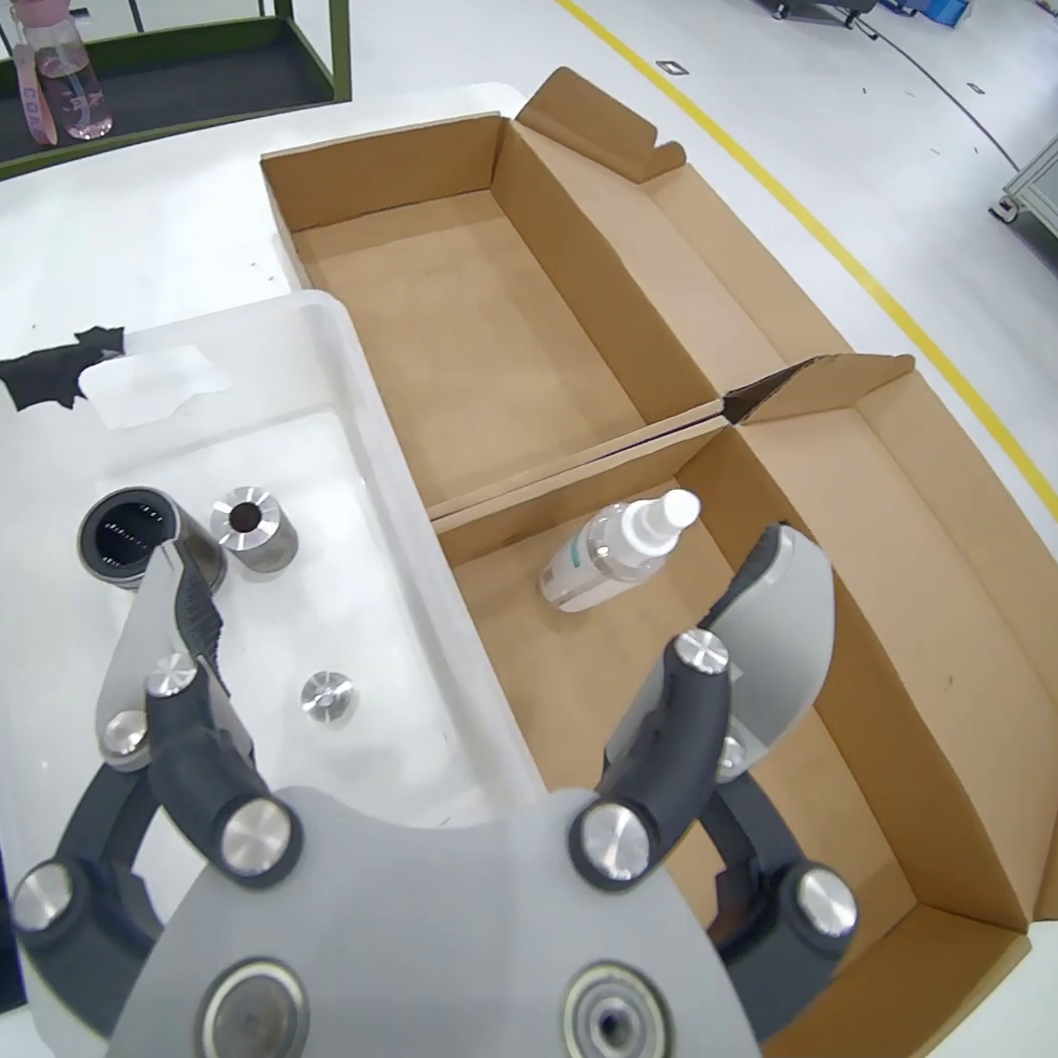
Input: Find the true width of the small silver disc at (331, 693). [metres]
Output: 0.027 metres.
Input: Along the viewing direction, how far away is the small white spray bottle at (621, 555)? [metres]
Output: 0.215 metres.
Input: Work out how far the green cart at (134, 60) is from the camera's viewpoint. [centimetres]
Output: 77.4 centimetres.
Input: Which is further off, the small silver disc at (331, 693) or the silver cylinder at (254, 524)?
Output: The silver cylinder.
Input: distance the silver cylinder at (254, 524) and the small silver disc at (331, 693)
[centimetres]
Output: 10.4 centimetres.
